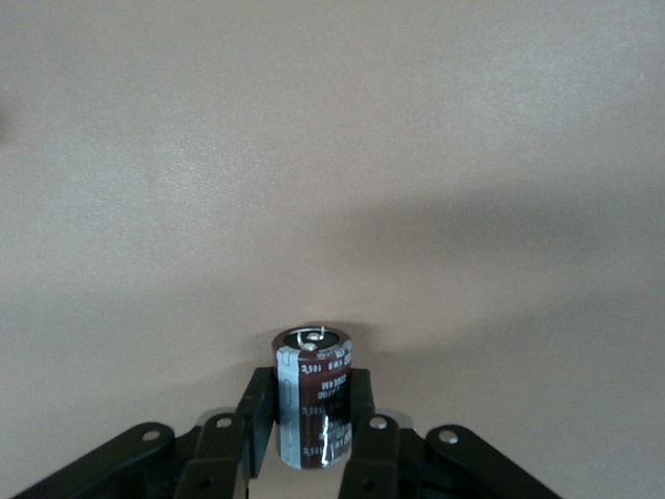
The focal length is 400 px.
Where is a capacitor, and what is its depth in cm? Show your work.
Pixel: (313, 353)
Edges: (312, 326), (312, 468)
Apparent span = 468 − 326 = 142 px
True span ≈ 5.2 cm
Distance from the camera = focal length × true span / apparent span = 400 × 5.2 / 142 = 14.6 cm
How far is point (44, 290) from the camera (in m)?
0.178
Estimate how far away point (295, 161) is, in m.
0.169
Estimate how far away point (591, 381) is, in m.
0.179
